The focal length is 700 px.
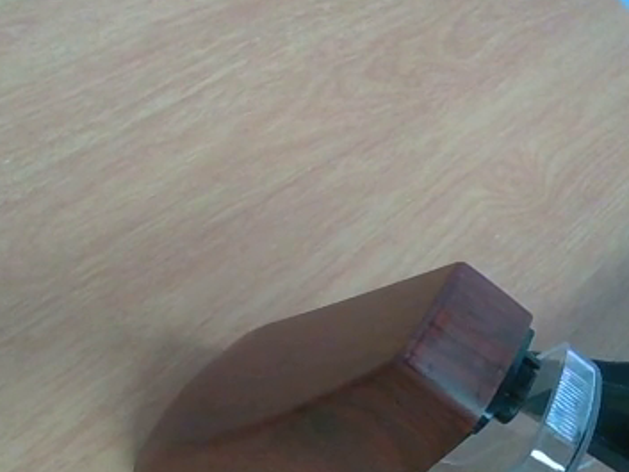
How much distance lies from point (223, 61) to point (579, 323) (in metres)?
0.281

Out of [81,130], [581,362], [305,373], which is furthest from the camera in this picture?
[81,130]

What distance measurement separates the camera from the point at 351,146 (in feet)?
1.490

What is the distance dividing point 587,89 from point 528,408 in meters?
0.453

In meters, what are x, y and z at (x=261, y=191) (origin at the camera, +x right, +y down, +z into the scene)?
(-0.032, -0.026, 0.414)

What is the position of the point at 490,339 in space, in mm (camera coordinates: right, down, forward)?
(43, 26, 172)

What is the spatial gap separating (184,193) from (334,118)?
0.120 metres

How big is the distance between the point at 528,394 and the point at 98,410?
0.720ft

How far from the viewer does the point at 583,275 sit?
0.469 metres

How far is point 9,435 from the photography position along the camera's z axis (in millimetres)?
303

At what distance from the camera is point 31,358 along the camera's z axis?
0.323 meters

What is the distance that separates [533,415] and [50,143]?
308 mm

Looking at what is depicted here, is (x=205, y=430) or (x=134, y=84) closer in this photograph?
(x=205, y=430)

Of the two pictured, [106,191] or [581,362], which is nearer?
[581,362]

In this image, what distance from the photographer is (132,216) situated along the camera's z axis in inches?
14.84

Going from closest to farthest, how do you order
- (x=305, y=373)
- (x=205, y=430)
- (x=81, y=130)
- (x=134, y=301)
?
(x=305, y=373) < (x=205, y=430) < (x=134, y=301) < (x=81, y=130)

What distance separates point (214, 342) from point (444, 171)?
203 mm

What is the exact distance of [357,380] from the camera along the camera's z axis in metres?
0.178

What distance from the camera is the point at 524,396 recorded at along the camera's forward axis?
0.568 feet

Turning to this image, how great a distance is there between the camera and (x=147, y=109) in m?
0.414

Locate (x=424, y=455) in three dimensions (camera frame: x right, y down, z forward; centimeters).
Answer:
(2.9, 5.7, 17.8)

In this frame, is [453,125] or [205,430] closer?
[205,430]

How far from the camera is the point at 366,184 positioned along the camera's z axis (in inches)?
17.47
